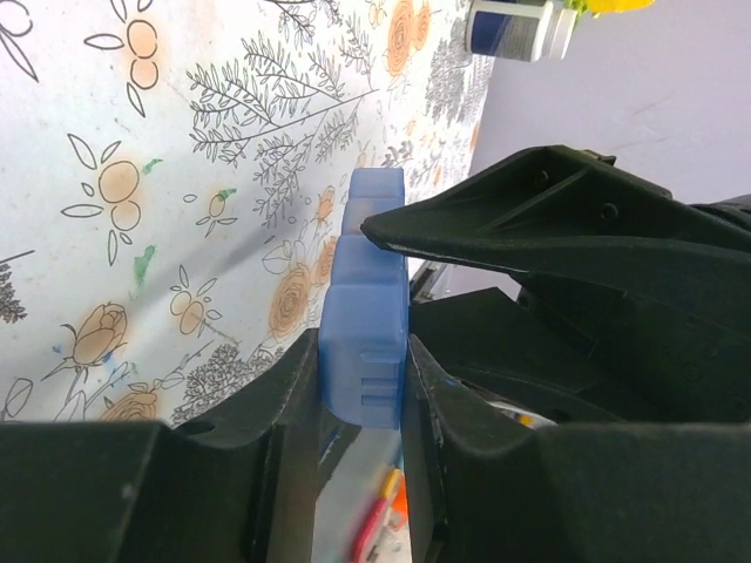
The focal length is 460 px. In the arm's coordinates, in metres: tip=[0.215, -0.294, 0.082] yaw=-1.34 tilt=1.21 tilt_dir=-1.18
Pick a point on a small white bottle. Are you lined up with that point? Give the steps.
Small white bottle: at (533, 29)
Where the gripper would land if lowered vertically: (198, 292)
Error right in the image ≈ 0.364 m
Error up in the image ≈ 0.016 m
Image right, in the arm's axes = (cos(yaw), sin(yaw)) = (cos(-1.34), sin(-1.34)) = (0.229, -0.973)
Image up, in the arm's axes = (-sin(yaw), cos(yaw)) = (0.973, 0.229)
Move = error right × image right + error up × image up = 0.364 × (0.229, -0.973) + 0.016 × (0.973, 0.229) = (0.099, -0.351) m
Target = tip + move = (0.215, -0.294) + (0.099, -0.351) = (0.314, -0.645) m
Distance to move = √(0.099² + (-0.351)²) = 0.365 m
Lined up (within 0.02 m)? 0.365 ≥ 0.02, so no
